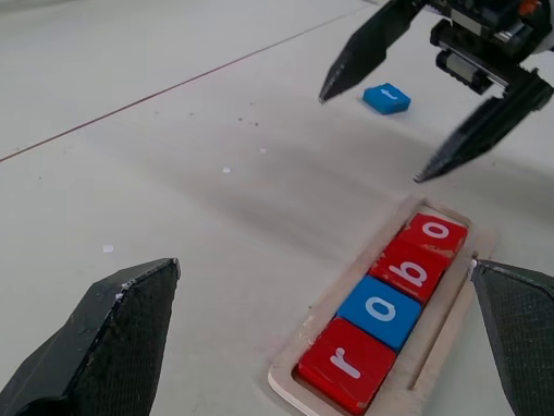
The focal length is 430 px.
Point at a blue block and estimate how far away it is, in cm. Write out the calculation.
Position in the image: (386, 99)
Edges: (366, 89), (406, 109)
Apparent size = sqrt((406 - 366)^2 + (109 - 89)^2) = 45 px
Real size: about 3.8 cm
Depth = focal length * real size / apparent size = 430 * 3.8 / 45 = 36.3 cm
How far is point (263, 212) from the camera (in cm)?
24.1
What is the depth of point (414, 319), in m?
0.20
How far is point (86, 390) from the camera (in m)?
0.06
